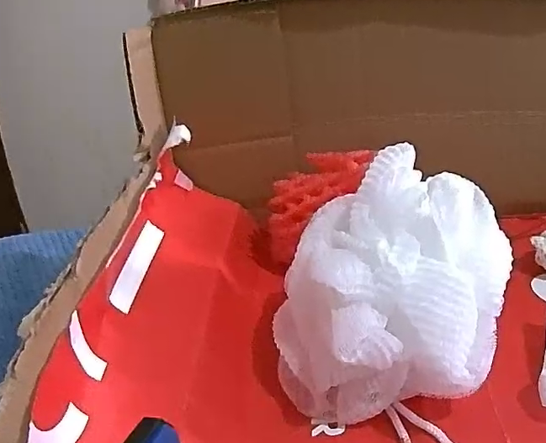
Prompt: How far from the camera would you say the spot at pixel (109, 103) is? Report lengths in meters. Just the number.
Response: 1.287

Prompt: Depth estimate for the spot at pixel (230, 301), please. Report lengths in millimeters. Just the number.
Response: 230

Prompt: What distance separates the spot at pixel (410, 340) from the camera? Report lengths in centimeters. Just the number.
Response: 15.0

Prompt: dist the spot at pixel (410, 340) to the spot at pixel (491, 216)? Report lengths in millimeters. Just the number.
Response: 54

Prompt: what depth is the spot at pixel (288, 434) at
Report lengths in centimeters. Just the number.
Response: 17.1

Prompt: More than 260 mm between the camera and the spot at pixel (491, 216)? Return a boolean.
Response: False

